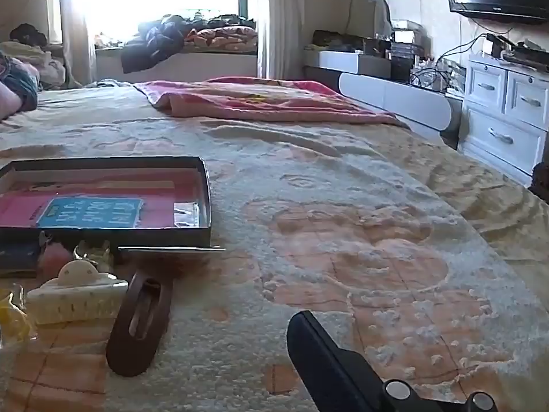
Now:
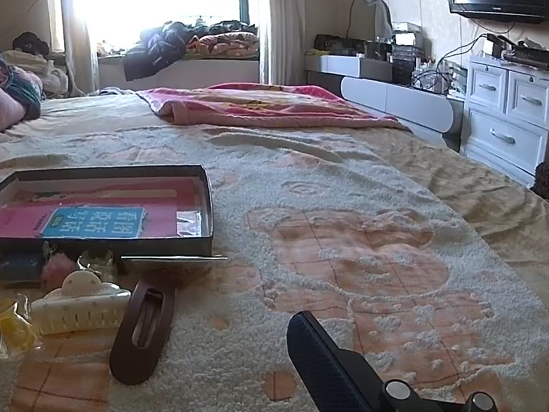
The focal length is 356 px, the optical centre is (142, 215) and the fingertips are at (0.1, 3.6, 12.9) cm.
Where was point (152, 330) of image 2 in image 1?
[149, 322]
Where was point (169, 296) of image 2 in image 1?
[167, 286]
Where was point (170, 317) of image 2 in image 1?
[168, 308]
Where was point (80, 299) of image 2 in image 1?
[77, 289]
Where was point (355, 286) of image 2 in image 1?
[354, 280]
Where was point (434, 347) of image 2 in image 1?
[433, 342]
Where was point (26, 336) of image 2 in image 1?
[22, 326]
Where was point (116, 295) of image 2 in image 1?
[113, 285]
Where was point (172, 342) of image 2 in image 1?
[170, 333]
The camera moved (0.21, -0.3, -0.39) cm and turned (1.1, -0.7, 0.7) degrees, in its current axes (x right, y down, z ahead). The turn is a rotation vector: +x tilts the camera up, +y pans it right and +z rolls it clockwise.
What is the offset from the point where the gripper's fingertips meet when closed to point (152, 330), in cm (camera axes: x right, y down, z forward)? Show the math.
Same point in image 1: (149, 322)
Lens distortion: small
Without the rotation = (149, 322) rotated by (-1.1, 0.7, -0.7) degrees = (155, 329)
Parallax in x = 155 - 152 = 3 px, too small to triangulate
Estimated depth ≈ 24.1 cm
Right of the camera ≈ 0.7 cm
Down from the camera ≈ 8.1 cm
From the fingertips = (right, down, depth) - fingertips = (0.7, 8.1, 24.1) - (0.1, 3.6, 12.9) = (0.6, 4.5, 11.2) cm
Between the fingers? no
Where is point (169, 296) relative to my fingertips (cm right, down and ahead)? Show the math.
Same point in image 1: (167, 286)
Lens distortion: small
Without the rotation = (167, 286) rotated by (-1.1, 0.7, -0.7) degrees = (172, 293)
Parallax in x = 172 - 169 = 3 px, too small to triangulate
Estimated depth ≈ 27.7 cm
Right of the camera = (x - centre x) * depth / focal length = (169 - 142) * 27.7 / 356 = 2.1 cm
Down from the camera = (y - centre y) * depth / focal length = (296 - 215) * 27.7 / 356 = 6.3 cm
From the fingertips = (right, down, depth) - fingertips = (2.1, 6.3, 27.7) - (0.1, 3.6, 12.9) = (2.0, 2.7, 14.8) cm
Between the fingers? no
